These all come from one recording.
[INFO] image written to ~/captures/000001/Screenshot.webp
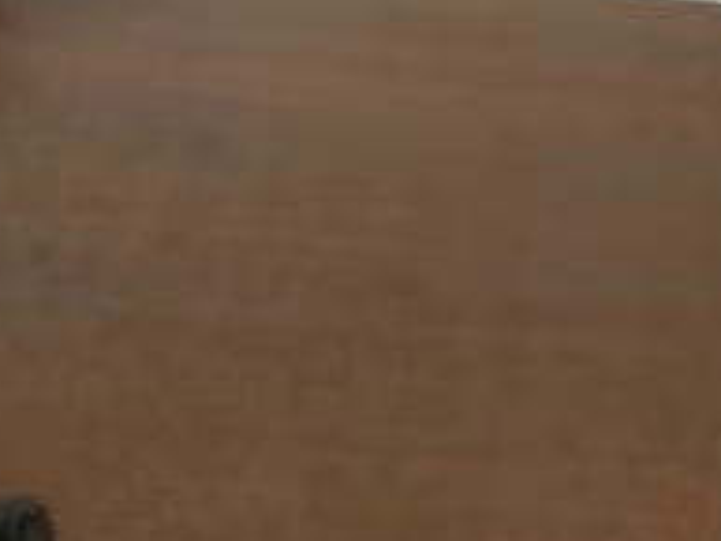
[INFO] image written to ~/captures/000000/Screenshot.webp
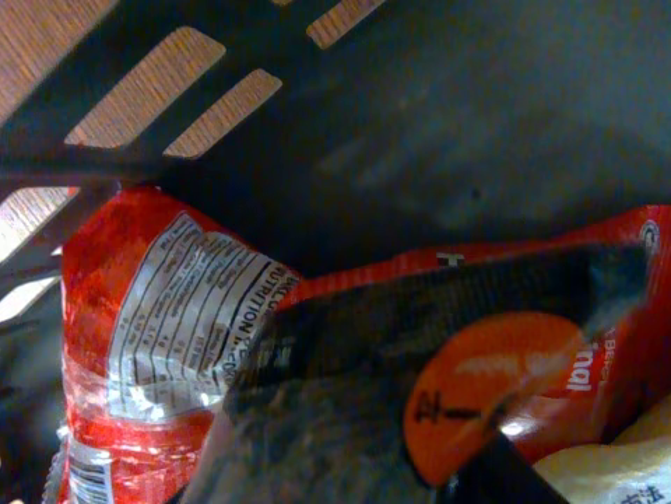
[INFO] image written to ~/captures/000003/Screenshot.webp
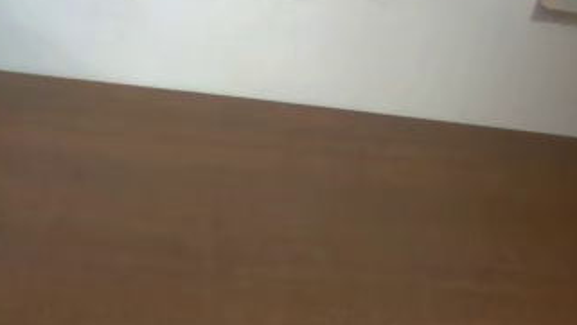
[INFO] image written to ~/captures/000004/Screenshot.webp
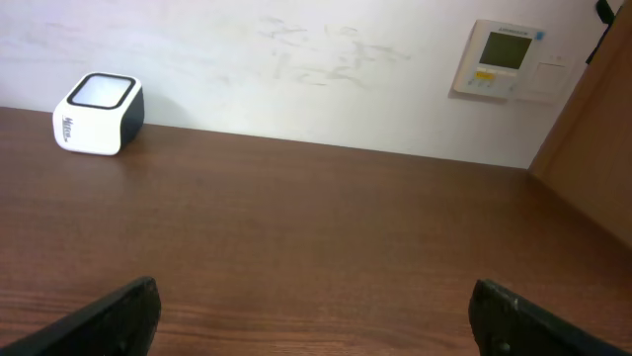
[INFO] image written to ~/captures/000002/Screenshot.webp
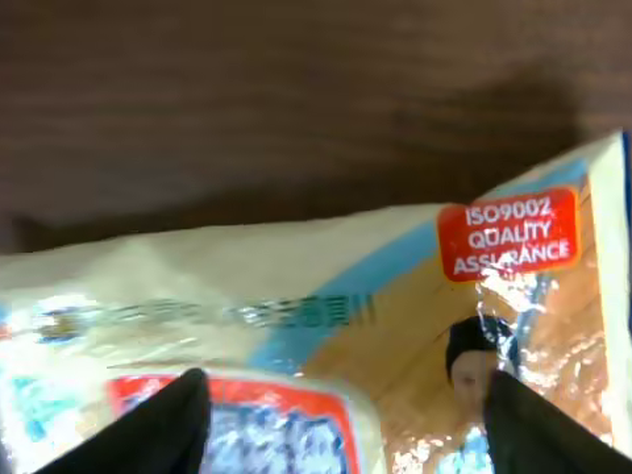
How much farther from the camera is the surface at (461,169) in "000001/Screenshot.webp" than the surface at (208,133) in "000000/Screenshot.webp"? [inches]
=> 14.6 inches
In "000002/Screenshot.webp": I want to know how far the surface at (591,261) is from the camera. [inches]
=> 3.6 inches
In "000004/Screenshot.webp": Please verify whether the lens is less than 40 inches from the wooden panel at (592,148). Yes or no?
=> yes
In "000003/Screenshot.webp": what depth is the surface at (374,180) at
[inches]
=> 20.5 inches
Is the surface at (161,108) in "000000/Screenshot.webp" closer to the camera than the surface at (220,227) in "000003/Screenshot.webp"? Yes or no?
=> yes
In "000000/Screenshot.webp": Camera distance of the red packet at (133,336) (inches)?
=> 3.4 inches
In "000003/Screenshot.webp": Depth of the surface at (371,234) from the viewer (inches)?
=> 17.5 inches
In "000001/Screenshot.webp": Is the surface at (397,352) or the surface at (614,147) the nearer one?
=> the surface at (397,352)
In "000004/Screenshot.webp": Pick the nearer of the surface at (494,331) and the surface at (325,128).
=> the surface at (494,331)
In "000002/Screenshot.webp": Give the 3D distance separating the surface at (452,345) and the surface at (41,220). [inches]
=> 6.4 inches
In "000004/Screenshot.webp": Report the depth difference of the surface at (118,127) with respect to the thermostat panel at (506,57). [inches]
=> -5.7 inches
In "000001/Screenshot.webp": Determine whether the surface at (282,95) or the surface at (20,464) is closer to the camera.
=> the surface at (20,464)
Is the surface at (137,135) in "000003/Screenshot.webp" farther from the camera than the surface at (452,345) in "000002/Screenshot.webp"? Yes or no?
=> yes
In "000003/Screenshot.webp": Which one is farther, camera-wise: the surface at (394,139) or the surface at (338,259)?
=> the surface at (394,139)
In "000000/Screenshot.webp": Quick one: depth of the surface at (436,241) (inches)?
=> 4.5 inches
